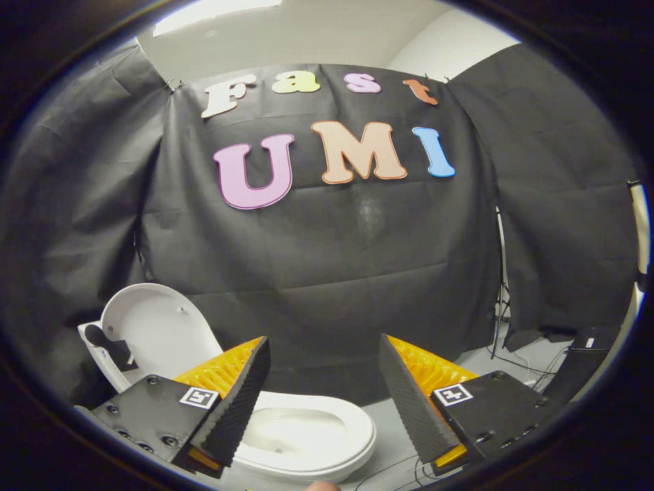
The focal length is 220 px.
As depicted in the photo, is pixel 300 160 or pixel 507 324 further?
pixel 507 324

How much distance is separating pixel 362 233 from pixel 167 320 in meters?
0.656

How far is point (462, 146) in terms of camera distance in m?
0.822

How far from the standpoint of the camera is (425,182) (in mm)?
785

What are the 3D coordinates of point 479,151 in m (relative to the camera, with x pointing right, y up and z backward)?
(0.770, 0.560, -0.845)

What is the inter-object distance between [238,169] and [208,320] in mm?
635

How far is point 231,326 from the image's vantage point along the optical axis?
0.688m

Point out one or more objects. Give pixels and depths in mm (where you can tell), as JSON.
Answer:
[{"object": "white toilet seat", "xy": [337, 442]}, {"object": "toilet lid", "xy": [156, 335]}, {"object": "dark box", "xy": [588, 348]}, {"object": "bowl", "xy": [296, 433]}, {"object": "black cloth wall", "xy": [330, 259], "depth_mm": 727}, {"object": "grey floor", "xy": [501, 361], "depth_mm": 697}]

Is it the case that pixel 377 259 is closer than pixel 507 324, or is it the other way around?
pixel 377 259

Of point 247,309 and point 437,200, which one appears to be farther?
point 437,200

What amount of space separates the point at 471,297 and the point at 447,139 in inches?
32.53

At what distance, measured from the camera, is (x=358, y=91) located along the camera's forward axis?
78.2 centimetres

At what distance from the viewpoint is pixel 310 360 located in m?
0.695

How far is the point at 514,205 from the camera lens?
794 mm

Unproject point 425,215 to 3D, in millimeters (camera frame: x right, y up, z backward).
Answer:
(366, 130, -770)

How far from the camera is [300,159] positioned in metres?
0.732

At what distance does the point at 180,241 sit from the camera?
696mm

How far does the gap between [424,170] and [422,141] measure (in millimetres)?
168
